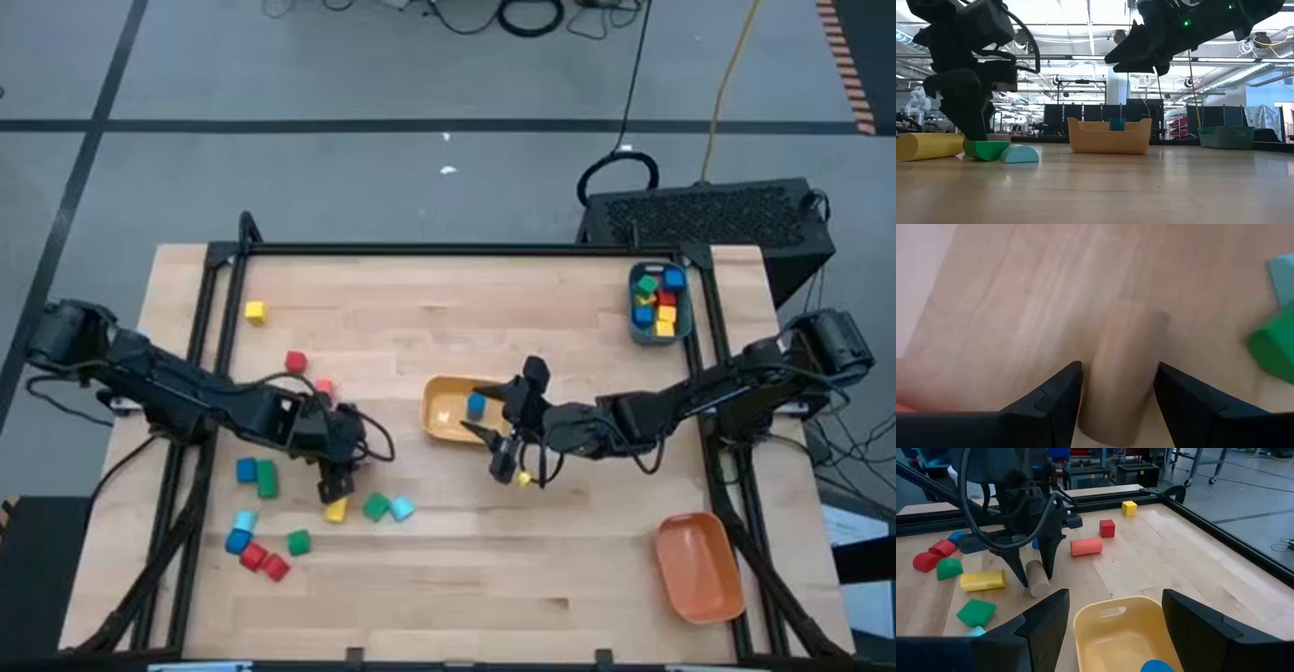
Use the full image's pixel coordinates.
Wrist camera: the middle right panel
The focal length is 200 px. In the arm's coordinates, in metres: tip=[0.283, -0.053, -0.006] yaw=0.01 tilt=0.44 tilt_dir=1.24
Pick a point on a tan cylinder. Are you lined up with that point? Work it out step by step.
Tan cylinder: at (1126, 336)
Going straight down, the gripper lands at: (1115, 373)
Gap right in the image ≈ 0.000 m
Gap up in the image ≈ 0.018 m
Image right, in the arm's axes = (cos(yaw), sin(yaw)) = (cos(0.01), sin(0.01)) = (1.000, 0.010)
Image up, in the arm's axes = (-sin(yaw), cos(yaw)) = (-0.010, 1.000)
Move = gap right * image right + gap up * image up = 0.000 * (1.000, 0.010) + 0.018 * (-0.010, 1.000) = (0.000, 0.018) m
Goal = tip + move = (0.283, -0.053) + (0.000, 0.018) = (0.283, -0.035) m
Length of the move = sqrt(0.000^2 + 0.018^2) = 0.018 m
Lined up (within 0.02 m)? 0.018 < 0.02, so yes
